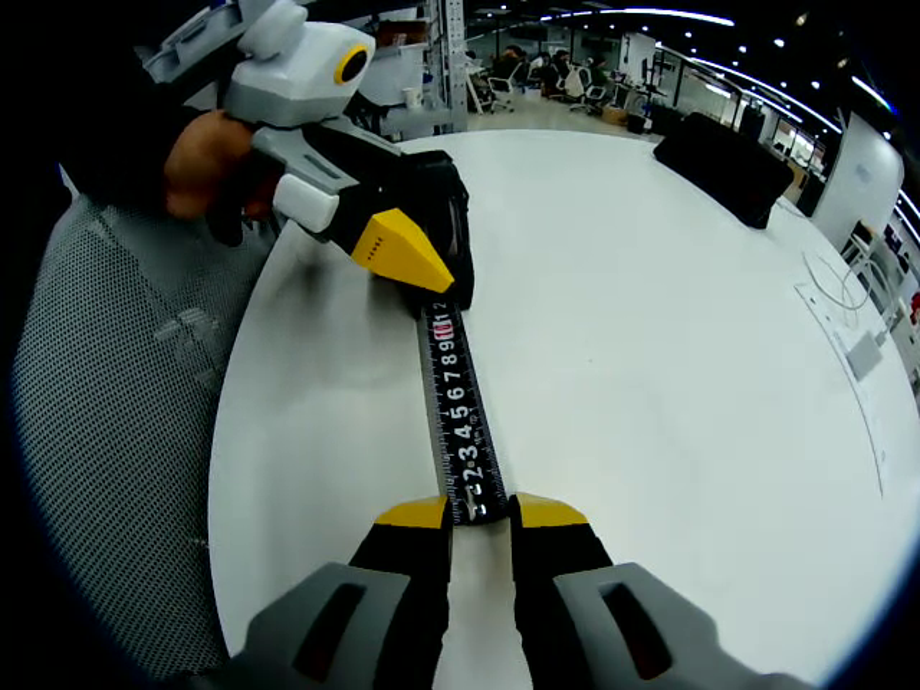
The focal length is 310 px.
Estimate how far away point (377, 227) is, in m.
0.129
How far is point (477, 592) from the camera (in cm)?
10.0
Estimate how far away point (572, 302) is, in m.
0.188
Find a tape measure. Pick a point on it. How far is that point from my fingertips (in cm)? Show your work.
Where the fingertips would meet: pixel (481, 492), depth ~ 12.5 cm
Tape measure: pixel (462, 439), depth ~ 12.8 cm
Forward = object depth - fingertip depth = 12.8 - 12.5 = 0.3 cm
Right of the fingertips ~ -0.9 cm
Down from the fingertips ~ -2.5 cm
Straight-line distance = sqrt(forward**2 + right**2 + down**2) = sqrt(0.3**2 + (-0.9)**2 + (-2.5)**2) = 2.7 cm
